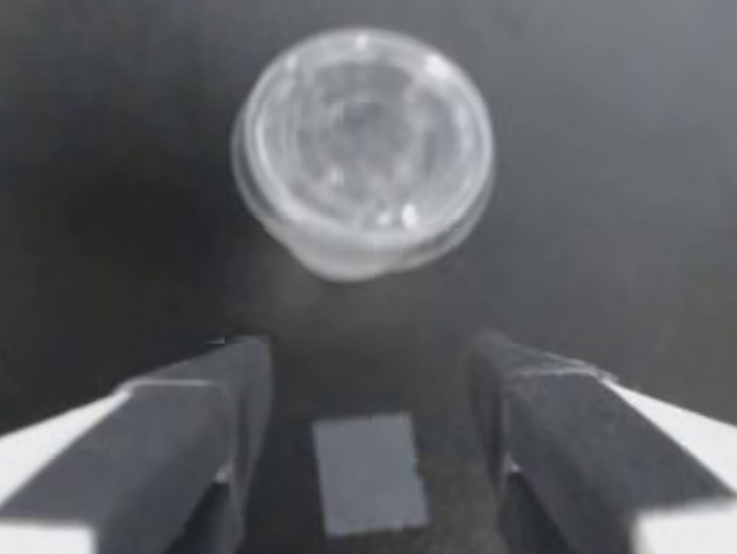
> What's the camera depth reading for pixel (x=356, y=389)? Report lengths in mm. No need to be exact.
214 mm
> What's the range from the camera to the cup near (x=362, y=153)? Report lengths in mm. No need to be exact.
224 mm
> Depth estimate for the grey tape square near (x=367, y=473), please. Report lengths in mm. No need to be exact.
208 mm
